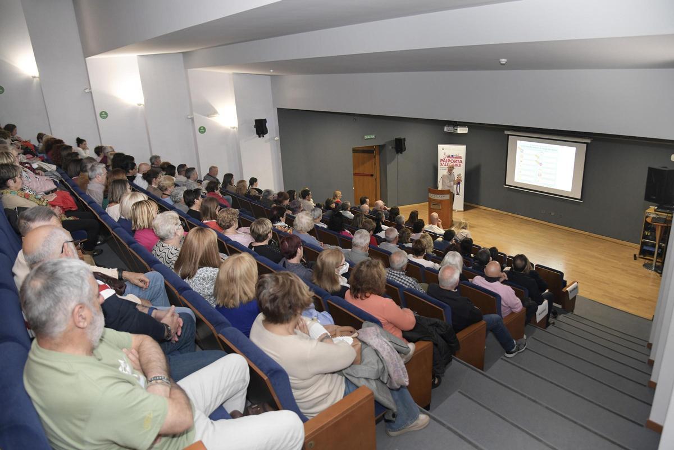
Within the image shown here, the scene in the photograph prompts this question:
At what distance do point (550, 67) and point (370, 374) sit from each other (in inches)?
188

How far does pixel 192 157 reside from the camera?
10.6 m

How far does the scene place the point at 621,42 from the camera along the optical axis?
128 inches

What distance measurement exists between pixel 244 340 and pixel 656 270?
9047 millimetres

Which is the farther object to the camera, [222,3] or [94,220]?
[94,220]

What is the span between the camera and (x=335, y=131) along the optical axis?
41.3 ft

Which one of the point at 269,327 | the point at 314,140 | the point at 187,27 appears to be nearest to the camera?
the point at 269,327

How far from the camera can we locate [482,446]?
8.46 feet

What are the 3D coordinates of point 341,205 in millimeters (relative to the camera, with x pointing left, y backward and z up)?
(-89, -8078, 360)

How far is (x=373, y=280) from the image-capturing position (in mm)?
3031

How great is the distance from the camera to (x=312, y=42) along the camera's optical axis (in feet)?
18.6

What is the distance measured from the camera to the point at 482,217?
39.8 feet

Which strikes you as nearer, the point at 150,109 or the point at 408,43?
the point at 408,43

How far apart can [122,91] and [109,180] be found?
549 centimetres

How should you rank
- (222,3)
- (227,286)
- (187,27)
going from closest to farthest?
(227,286) → (222,3) → (187,27)

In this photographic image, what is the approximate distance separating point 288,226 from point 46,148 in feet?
16.8

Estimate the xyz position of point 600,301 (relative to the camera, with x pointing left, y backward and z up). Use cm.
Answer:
(-433, -713, -126)

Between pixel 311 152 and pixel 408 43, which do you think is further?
pixel 311 152

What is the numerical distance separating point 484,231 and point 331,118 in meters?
5.25

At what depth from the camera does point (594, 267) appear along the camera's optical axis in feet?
28.2

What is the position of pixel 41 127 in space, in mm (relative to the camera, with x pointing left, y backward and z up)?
(6557, -9633, 2148)

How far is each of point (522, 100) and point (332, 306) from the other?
4469mm

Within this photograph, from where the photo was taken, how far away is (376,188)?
13.7 m
